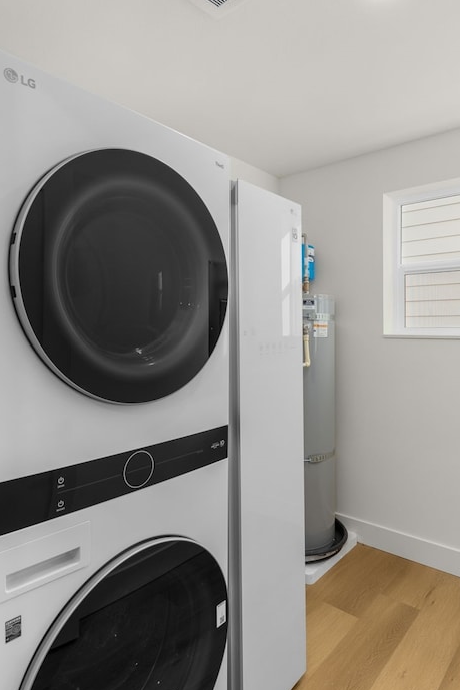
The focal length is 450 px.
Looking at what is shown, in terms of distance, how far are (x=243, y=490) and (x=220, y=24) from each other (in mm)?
1586

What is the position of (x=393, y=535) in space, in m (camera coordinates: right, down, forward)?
(0.98, 1.14, 2.72)

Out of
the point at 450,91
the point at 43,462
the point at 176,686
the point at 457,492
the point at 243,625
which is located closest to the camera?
the point at 43,462

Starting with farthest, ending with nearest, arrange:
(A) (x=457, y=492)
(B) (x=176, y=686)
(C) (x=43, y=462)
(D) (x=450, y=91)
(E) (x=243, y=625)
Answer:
(A) (x=457, y=492) > (D) (x=450, y=91) > (E) (x=243, y=625) > (B) (x=176, y=686) > (C) (x=43, y=462)

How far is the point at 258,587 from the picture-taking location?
57.8 inches

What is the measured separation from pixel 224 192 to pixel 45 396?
753 millimetres

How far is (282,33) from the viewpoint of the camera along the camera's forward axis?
1.61 meters

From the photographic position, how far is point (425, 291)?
2.73 m

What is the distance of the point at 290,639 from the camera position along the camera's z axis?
1.63 metres

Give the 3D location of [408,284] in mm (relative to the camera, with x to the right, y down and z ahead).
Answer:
(1113, -378, 2799)

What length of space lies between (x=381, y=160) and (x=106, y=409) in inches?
96.8

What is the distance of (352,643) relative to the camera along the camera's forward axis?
1.97m

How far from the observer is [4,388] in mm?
801

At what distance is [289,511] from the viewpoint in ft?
5.28

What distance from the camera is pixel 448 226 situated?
8.63 ft

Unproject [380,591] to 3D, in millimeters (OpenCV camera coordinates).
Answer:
(774, 1267, 2348)

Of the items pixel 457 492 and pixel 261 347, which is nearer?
pixel 261 347

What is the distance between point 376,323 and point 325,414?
639mm

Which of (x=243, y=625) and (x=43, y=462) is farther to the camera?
(x=243, y=625)

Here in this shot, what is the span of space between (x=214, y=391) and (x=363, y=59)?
151 centimetres

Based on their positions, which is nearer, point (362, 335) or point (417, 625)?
point (417, 625)

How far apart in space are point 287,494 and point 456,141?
2115 millimetres

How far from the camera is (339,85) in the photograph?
6.51 feet
